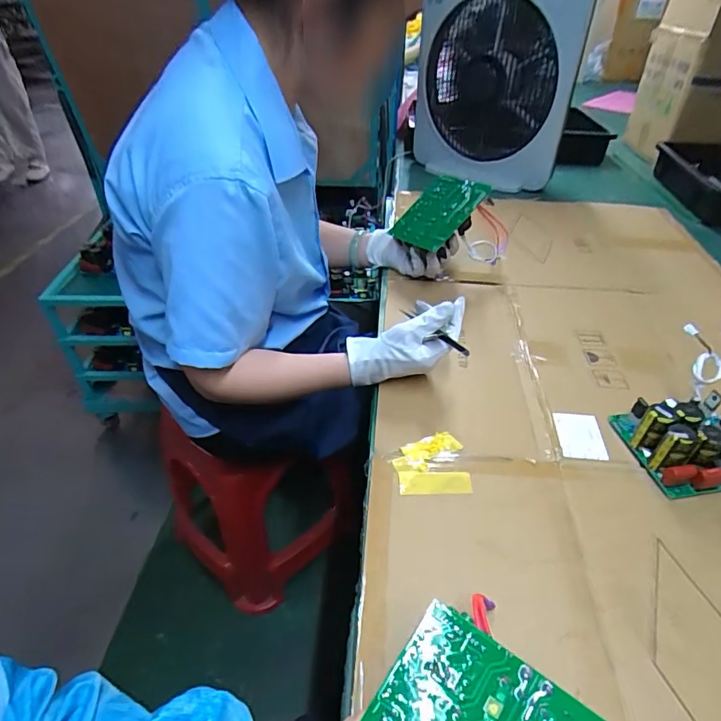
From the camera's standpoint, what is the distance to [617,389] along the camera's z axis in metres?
0.623

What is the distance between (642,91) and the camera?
5.331ft

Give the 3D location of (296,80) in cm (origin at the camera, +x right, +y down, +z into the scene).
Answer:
(-8.1, -35.2, 67.2)

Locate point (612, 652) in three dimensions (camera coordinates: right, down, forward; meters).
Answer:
(0.202, 0.236, 0.359)

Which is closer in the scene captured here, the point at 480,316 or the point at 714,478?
the point at 714,478

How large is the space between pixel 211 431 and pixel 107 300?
2.364ft

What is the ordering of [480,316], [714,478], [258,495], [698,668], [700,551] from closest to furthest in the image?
[698,668], [700,551], [714,478], [480,316], [258,495]

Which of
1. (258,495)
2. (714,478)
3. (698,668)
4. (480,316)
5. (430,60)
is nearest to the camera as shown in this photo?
(698,668)

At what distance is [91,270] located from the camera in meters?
1.413

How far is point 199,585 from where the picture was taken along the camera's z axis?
43.54 inches

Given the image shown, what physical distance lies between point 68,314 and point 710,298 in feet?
4.665

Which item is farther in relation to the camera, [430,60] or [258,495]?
[430,60]

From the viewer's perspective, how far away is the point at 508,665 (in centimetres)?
25.6

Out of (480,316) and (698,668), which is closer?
(698,668)

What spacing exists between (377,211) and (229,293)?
124.0 cm

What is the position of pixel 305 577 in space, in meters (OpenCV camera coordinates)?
(-0.130, 0.512, 1.086)

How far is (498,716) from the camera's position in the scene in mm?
242

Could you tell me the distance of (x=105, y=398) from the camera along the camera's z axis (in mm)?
1477

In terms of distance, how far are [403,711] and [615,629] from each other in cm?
23.0

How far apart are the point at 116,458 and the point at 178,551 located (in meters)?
0.529

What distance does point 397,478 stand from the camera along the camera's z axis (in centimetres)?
49.6

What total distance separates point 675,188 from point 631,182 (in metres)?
0.113

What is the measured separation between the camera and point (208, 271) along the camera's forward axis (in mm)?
538
